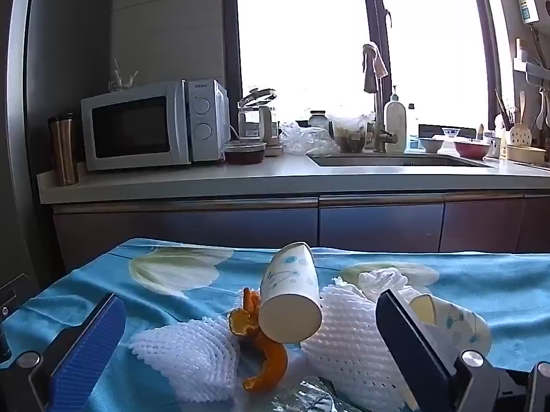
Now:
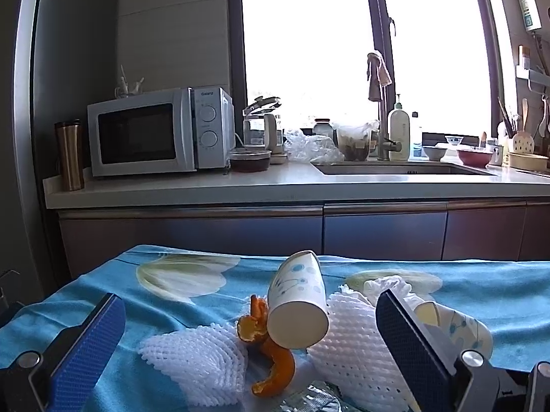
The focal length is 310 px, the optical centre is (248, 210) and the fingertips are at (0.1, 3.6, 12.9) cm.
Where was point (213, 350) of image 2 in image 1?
[204, 344]
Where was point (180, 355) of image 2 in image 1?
[170, 350]
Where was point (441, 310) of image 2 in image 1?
[438, 303]
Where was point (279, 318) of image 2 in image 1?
[272, 312]
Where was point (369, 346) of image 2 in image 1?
[364, 340]
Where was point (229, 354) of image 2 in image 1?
[221, 348]
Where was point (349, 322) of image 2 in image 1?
[342, 315]
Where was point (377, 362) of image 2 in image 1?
[371, 357]
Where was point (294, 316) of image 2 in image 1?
[287, 310]
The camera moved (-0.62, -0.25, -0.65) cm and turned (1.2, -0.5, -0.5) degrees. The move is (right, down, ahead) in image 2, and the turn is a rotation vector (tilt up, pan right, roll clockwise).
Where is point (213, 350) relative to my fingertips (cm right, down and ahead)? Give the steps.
Match in image 1: (204, 344)
Lens distortion: too large to triangulate
Estimated depth ≈ 25.6 cm
Right of the camera ≈ -3.1 cm
Down from the camera ≈ 12.6 cm
Offset = (right, down, depth) - fingertips = (-3.1, 12.6, 25.6) - (0.1, 3.6, 12.9) = (-3.2, 9.0, 12.7) cm
Between the fingers? no
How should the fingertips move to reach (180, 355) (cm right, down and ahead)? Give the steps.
Match in image 1: (170, 350)
Lens distortion: too large to triangulate
Estimated depth ≈ 24.5 cm
Right of the camera ≈ -6.0 cm
Down from the camera ≈ 12.8 cm
Offset = (right, down, depth) - fingertips = (-6.0, 12.8, 24.5) - (0.1, 3.6, 12.9) = (-6.1, 9.2, 11.6) cm
Between the fingers? no
